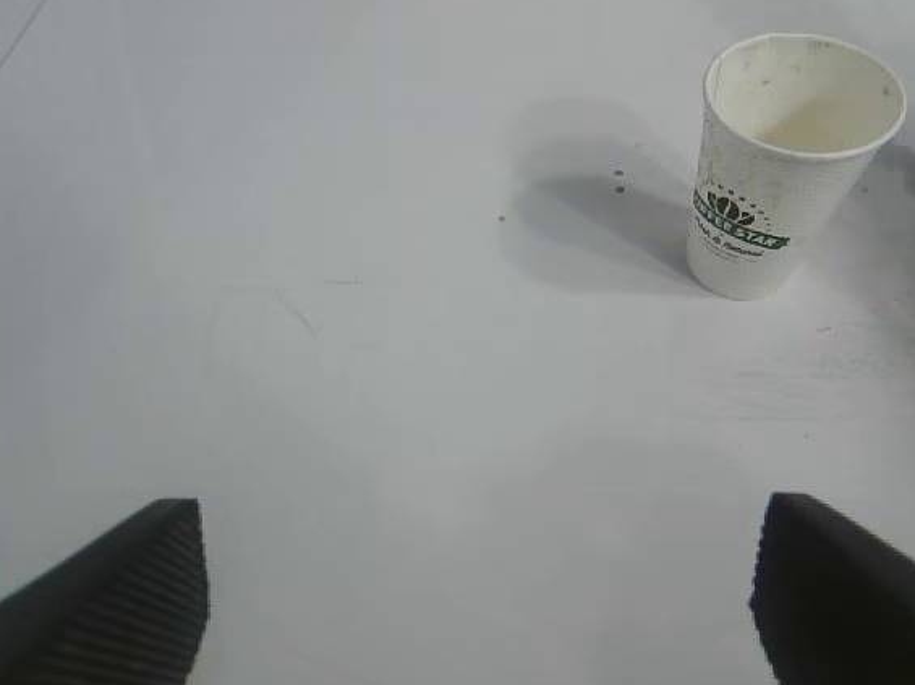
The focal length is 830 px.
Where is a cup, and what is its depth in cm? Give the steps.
Location: (805, 107)
Edges: (686, 253), (843, 43)
Size in the image = √((843 - 686)² + (253 - 43)²) = 262 px
Physical size ≈ 12.3 cm
Distance = focal length × physical size / size in the image = 830 × 12.3 / 262 = 39.0 cm
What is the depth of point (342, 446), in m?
0.399
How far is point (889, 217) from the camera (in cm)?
48.3
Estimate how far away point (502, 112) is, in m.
0.532
